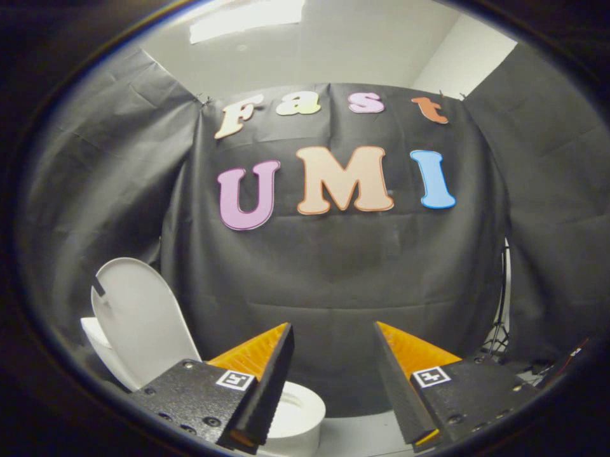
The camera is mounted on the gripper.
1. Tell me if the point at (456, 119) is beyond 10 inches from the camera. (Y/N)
Y.
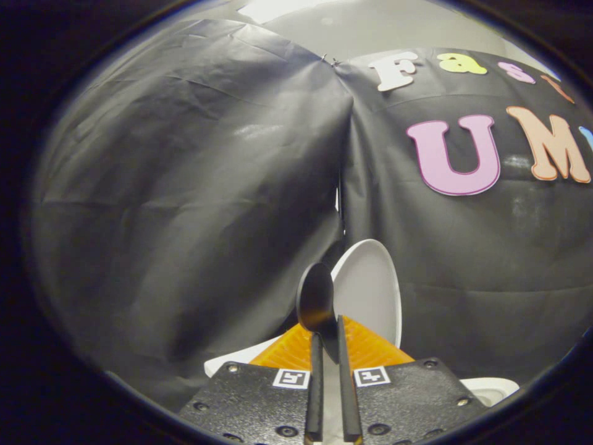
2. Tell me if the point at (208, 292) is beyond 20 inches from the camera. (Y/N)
N.
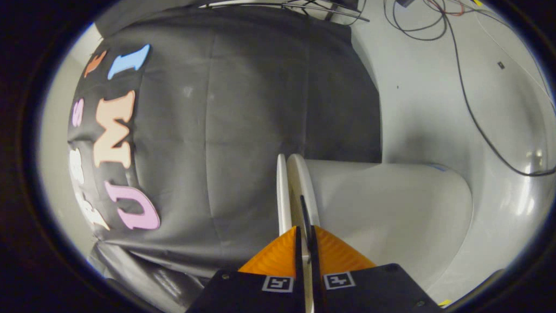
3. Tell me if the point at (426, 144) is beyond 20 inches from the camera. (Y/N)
N.
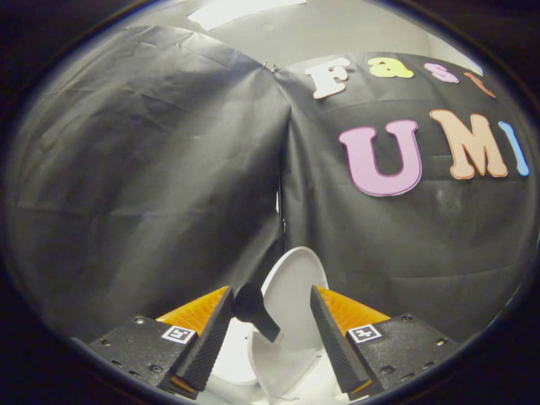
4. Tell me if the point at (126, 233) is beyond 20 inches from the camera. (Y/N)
N.
